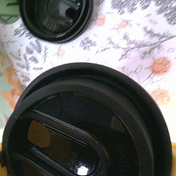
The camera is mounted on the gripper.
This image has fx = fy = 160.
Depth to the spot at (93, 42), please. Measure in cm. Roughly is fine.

Roughly 21 cm

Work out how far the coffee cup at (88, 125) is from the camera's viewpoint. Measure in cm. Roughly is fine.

Roughly 7 cm

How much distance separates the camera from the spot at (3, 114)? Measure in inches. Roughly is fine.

Roughly 7 in

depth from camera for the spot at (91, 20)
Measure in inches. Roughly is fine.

Roughly 8 in

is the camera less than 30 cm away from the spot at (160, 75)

Yes

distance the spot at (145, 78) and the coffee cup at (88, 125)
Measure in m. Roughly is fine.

Roughly 0.14 m

